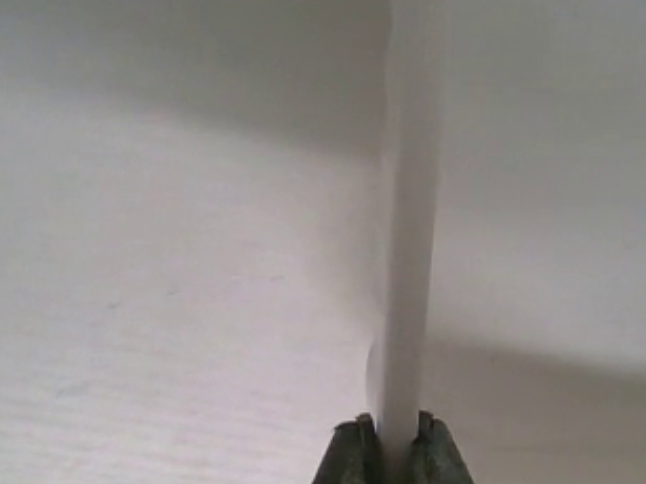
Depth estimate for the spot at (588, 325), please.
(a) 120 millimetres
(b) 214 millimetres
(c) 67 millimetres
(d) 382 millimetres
(b)
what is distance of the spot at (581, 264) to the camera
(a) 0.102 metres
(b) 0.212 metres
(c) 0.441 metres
(b)
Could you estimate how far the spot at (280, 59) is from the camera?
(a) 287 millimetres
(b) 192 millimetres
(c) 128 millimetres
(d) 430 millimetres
(b)
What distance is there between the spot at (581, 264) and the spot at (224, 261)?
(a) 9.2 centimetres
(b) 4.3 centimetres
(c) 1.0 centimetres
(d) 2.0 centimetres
(a)
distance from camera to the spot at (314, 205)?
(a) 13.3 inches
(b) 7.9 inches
(b)
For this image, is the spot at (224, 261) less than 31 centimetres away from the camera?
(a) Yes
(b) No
(a)
